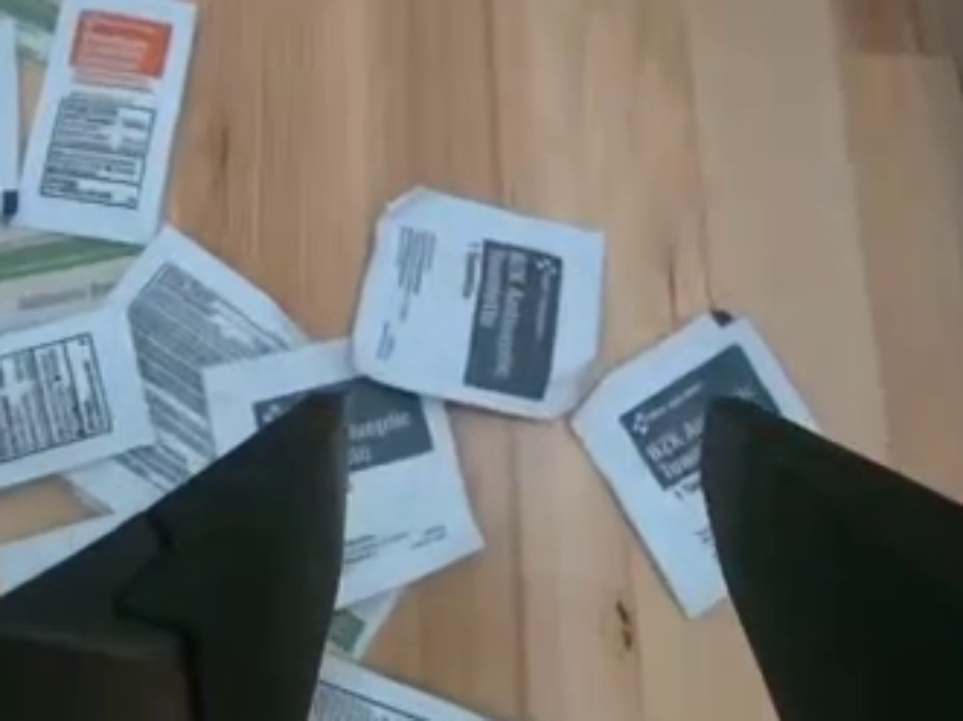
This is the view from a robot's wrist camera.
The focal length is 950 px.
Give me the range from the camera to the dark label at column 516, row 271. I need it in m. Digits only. 0.23
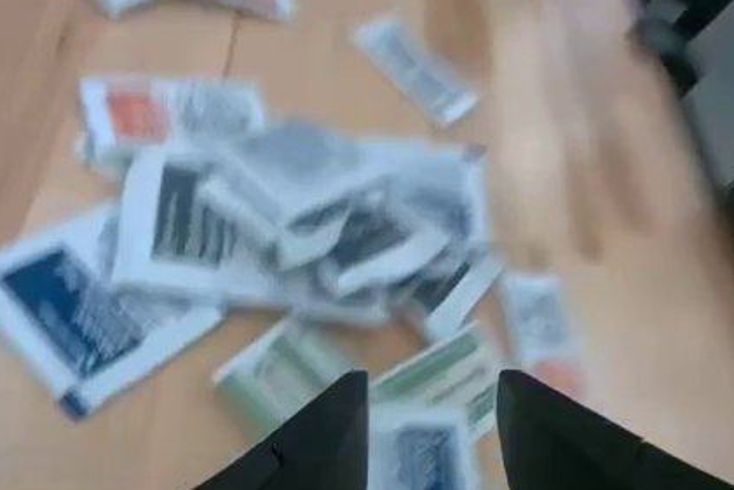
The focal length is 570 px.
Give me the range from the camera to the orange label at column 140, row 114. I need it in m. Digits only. 0.19
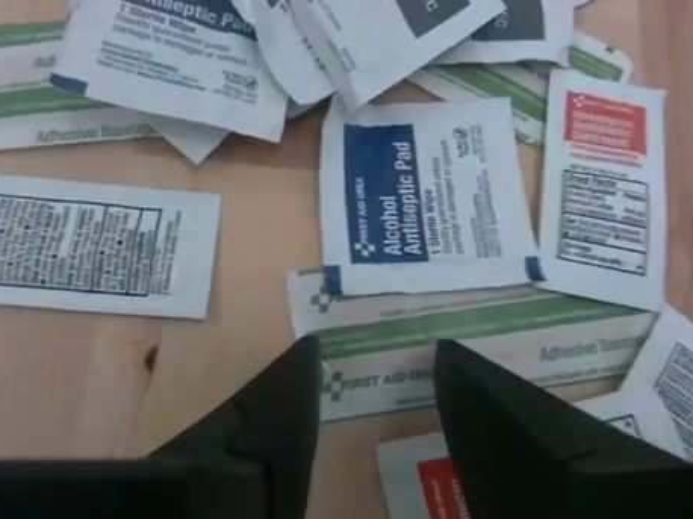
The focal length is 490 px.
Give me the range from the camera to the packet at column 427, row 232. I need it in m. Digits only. 0.11
